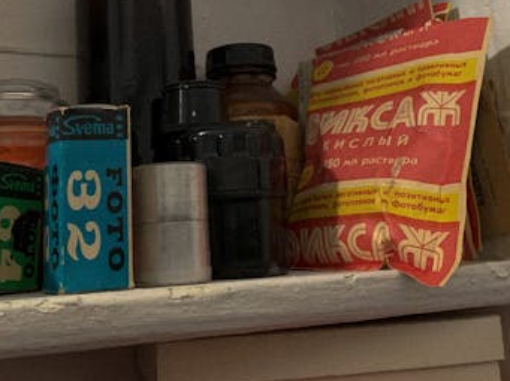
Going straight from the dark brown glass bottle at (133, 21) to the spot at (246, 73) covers 2.3 inches.
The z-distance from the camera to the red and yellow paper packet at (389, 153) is 21.3 inches.
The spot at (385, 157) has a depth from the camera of 21.3 inches.
